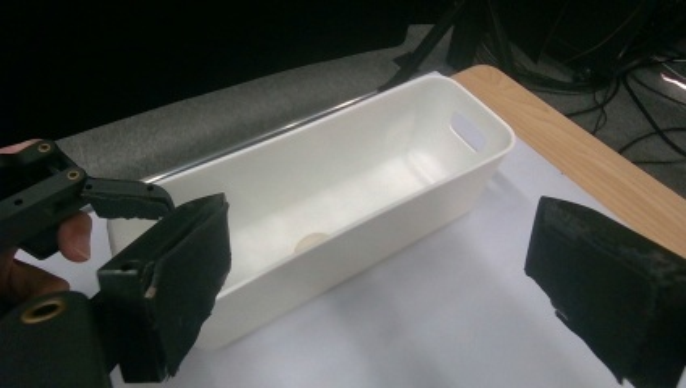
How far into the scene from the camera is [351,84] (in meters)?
1.428

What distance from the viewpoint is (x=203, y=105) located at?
4.471 feet

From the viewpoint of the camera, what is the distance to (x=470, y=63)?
1.452 m

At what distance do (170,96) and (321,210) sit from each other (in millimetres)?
1042

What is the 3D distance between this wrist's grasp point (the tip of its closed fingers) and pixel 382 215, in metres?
0.115

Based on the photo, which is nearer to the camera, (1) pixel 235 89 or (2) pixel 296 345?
(2) pixel 296 345

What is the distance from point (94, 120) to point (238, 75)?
0.474 metres

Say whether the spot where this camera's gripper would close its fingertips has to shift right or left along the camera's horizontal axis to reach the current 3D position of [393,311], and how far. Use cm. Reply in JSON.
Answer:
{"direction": "right", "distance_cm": 3.2}

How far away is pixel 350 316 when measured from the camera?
0.277m

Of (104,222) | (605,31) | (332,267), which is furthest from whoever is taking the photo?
(605,31)

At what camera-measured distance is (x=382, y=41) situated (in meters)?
1.326

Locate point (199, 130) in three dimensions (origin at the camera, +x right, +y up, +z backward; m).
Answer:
(-0.526, 0.233, -1.296)

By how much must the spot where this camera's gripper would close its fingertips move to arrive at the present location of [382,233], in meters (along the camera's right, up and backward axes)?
(0.020, -0.022, -0.136)

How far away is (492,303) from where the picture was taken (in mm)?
281

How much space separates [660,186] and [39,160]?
52.5cm

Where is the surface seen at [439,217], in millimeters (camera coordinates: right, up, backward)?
(79, -20, -286)

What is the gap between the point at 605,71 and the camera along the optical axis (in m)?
1.313

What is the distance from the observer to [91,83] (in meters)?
1.015

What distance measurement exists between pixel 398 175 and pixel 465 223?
0.260ft

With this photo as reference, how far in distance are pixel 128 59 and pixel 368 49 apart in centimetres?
79.6

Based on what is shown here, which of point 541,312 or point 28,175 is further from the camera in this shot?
point 541,312

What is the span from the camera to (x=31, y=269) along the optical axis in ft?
0.678

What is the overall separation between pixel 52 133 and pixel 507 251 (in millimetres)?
1314

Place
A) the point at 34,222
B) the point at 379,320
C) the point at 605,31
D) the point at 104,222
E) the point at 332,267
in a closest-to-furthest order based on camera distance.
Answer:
the point at 34,222 → the point at 332,267 → the point at 379,320 → the point at 104,222 → the point at 605,31

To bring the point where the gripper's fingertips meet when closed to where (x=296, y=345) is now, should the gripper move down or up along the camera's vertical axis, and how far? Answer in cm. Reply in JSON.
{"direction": "down", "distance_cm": 10.8}

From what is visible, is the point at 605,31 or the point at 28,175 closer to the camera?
the point at 28,175

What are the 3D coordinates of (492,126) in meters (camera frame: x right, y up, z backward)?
(0.117, 0.052, -0.273)
